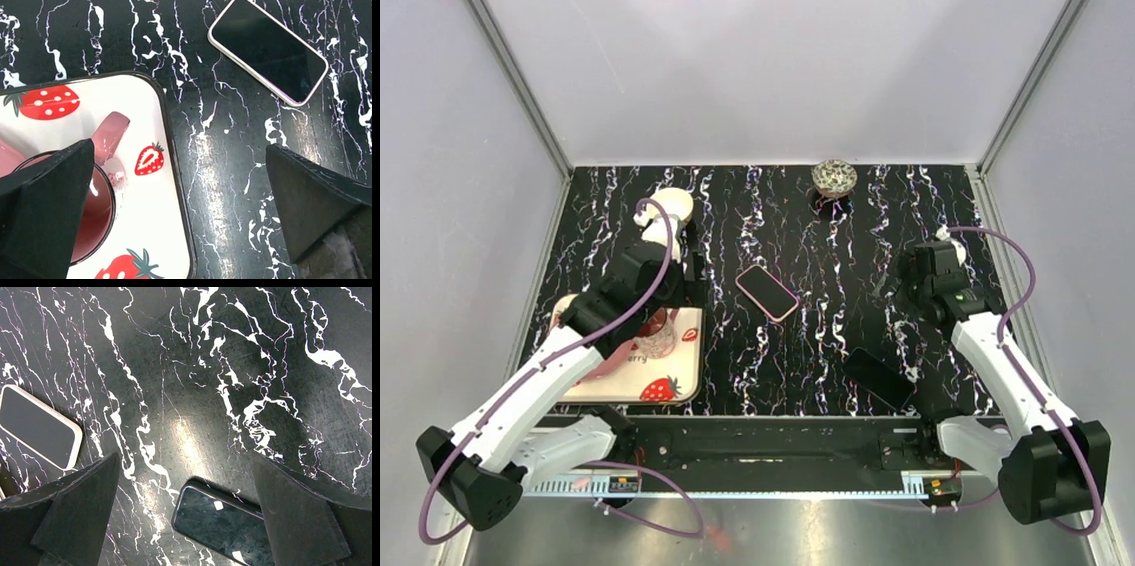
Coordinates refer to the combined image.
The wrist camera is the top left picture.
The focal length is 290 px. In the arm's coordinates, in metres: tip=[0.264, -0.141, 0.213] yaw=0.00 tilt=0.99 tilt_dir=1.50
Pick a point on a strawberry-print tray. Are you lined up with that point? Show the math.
Strawberry-print tray: at (162, 192)
Where the gripper would land if lowered straight down: (162, 149)
Error right in the picture ≈ 0.001 m
Error up in the picture ≈ -0.050 m
Picture right, in the arm's axes = (cos(yaw), sin(yaw)) = (cos(0.00), sin(0.00)) = (1.000, 0.000)
Picture up, in the arm's axes = (-sin(yaw), cos(yaw)) = (0.000, 1.000)
Move = error right × picture right + error up × picture up = 0.001 × (1.000, 0.000) + (-0.050) × (0.000, 1.000) = (0.001, -0.050) m
Target = tip + move = (0.264, -0.141) + (0.001, -0.050) = (0.265, -0.191) m
Distance to move = √(0.001² + (-0.050)²) = 0.050 m
Lined up (within 0.02 m)? 0.050 ≥ 0.02, so no
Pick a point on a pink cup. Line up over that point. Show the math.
Pink cup: at (106, 136)
Where the gripper would land if lowered straight down: (162, 149)
Error right in the picture ≈ -0.051 m
Error up in the picture ≈ 0.010 m
Picture right, in the arm's axes = (cos(yaw), sin(yaw)) = (cos(0.00), sin(0.00)) = (1.000, 0.000)
Picture up, in the arm's axes = (-sin(yaw), cos(yaw)) = (0.000, 1.000)
Move = error right × picture right + error up × picture up = -0.051 × (1.000, 0.000) + 0.010 × (0.000, 1.000) = (-0.051, 0.010) m
Target = tip + move = (0.264, -0.141) + (-0.051, 0.010) = (0.213, -0.131) m
Distance to move = √((-0.051)² + 0.010²) = 0.052 m
Lined up before the move (within 0.02 m)? 0.052 ≥ 0.02, so no
